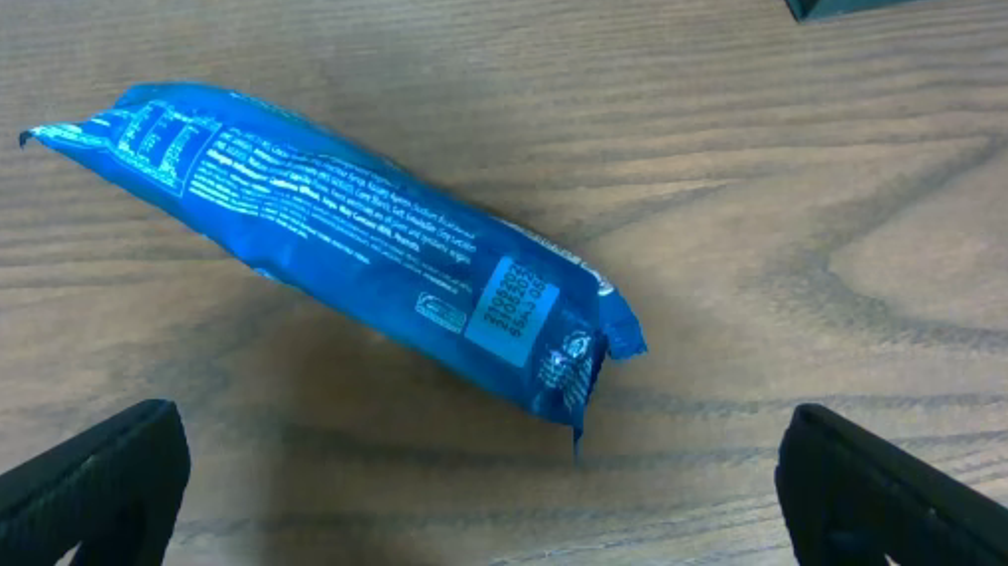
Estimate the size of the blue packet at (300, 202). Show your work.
Physical span ≈ 15.4 cm
Edge pixels: (116, 106), (602, 360)
Apparent span = √((602 − 116)² + (360 − 106)²) = 548 px
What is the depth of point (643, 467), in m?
0.184
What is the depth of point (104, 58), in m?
0.242
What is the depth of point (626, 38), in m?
0.247
